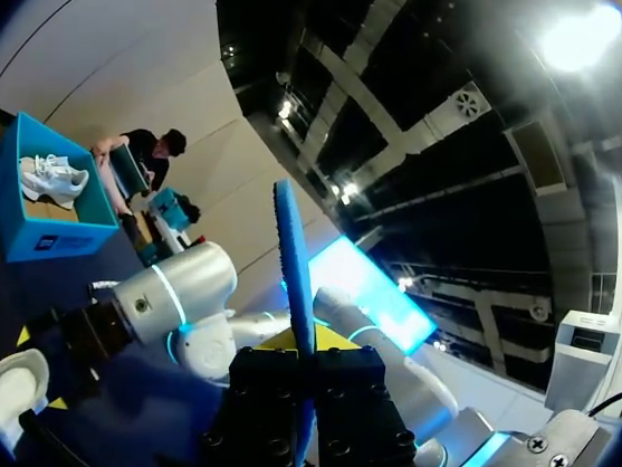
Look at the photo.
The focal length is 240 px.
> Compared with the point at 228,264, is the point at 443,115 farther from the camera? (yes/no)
yes
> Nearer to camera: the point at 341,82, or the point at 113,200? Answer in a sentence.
The point at 113,200 is in front.
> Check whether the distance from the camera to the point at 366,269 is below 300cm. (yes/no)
yes
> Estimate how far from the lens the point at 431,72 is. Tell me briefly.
279cm.
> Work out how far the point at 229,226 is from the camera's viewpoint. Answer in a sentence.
I'd estimate 216cm.
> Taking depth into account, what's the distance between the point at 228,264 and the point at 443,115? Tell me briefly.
Around 423cm.
